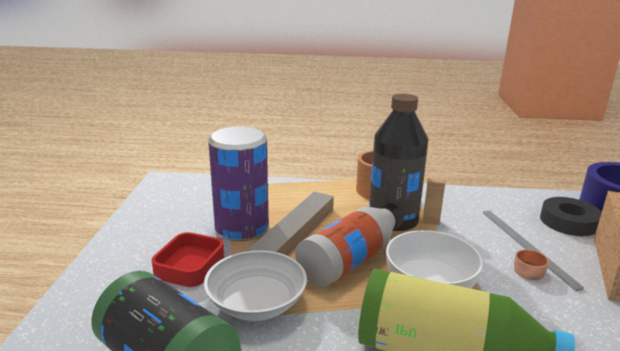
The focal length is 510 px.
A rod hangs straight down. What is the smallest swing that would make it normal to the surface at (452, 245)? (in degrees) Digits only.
80
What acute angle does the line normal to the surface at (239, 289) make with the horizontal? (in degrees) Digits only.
90
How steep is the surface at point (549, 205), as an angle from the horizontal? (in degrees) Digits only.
1
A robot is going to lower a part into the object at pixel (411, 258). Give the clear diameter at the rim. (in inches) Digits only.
4
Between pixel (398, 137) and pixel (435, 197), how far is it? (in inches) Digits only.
4
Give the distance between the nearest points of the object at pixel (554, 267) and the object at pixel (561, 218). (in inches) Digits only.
2
